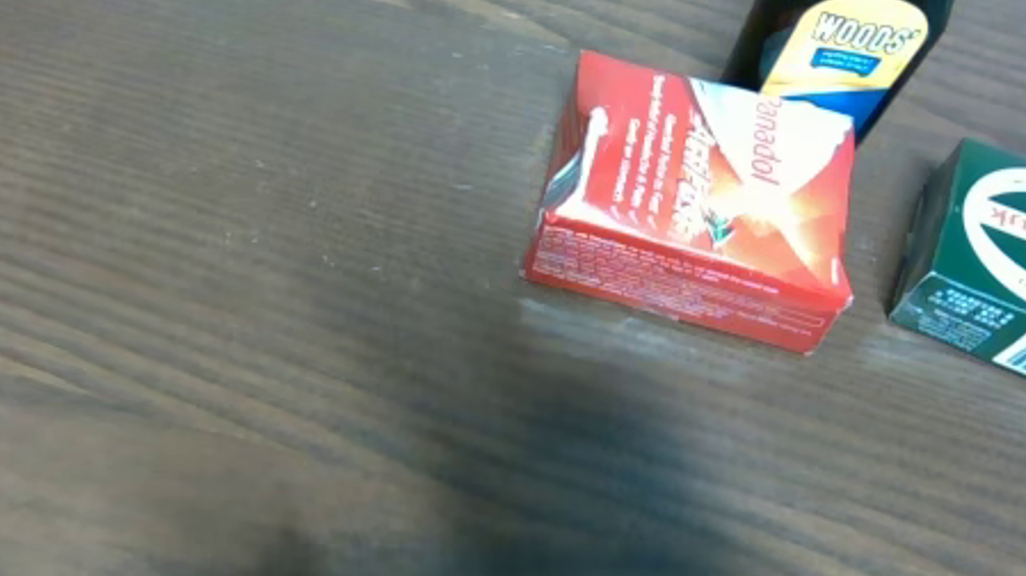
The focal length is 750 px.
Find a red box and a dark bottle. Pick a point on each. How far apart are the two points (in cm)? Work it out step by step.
Red box: pixel (693, 209), depth ~ 20.0 cm
Dark bottle: pixel (851, 14), depth ~ 20.1 cm
Difference in the image plane ~ 7.0 cm
Depth difference = 20.1 - 20.0 = 0.1 cm
Total distance = sqrt(difference in the image plane**2 + depth difference**2) = sqrt(7.0**2 + 0.1**2) = 7.0 cm
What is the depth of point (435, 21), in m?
0.277
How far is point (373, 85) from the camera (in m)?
0.259
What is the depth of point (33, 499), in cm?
18.3
